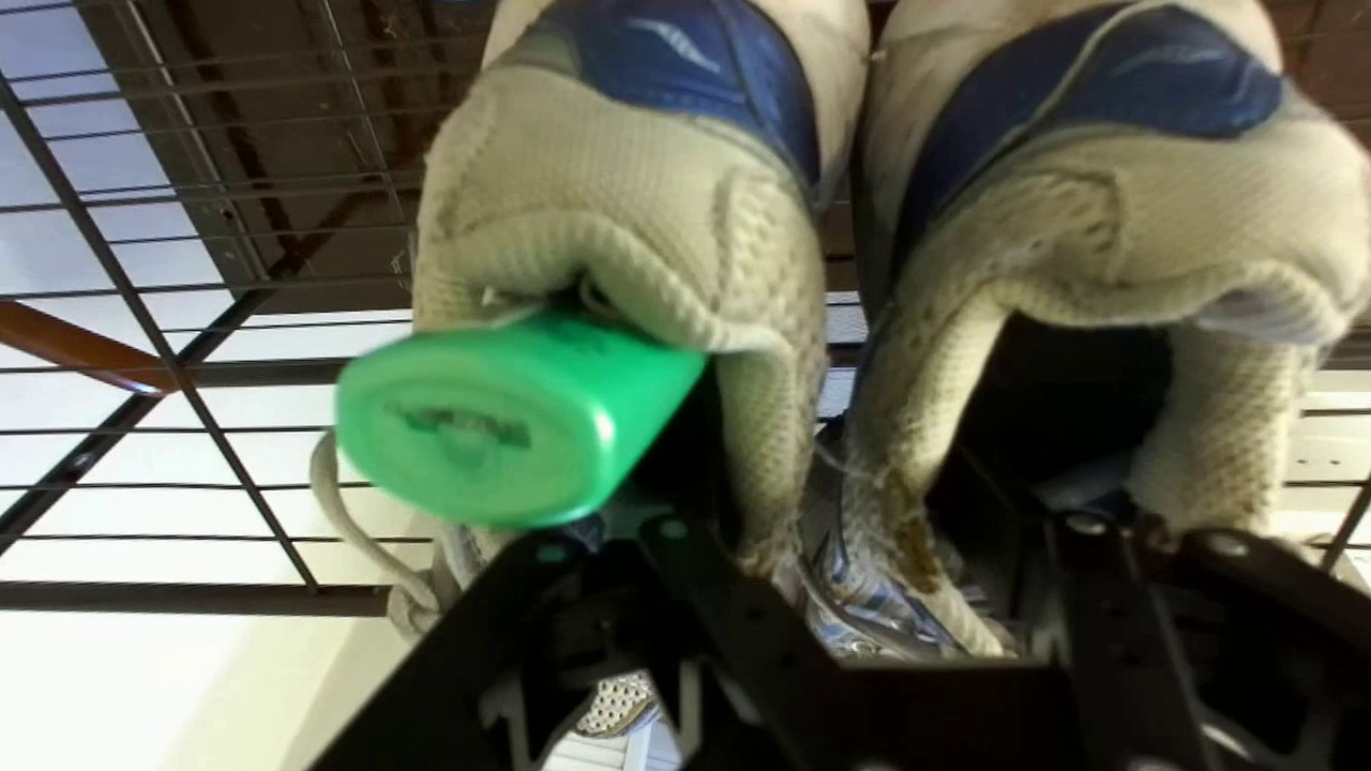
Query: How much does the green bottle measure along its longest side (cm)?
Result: Roughly 4.8 centimetres.
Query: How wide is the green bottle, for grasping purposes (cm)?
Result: Roughly 2.8 centimetres.
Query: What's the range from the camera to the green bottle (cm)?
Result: Roughly 10.1 centimetres.
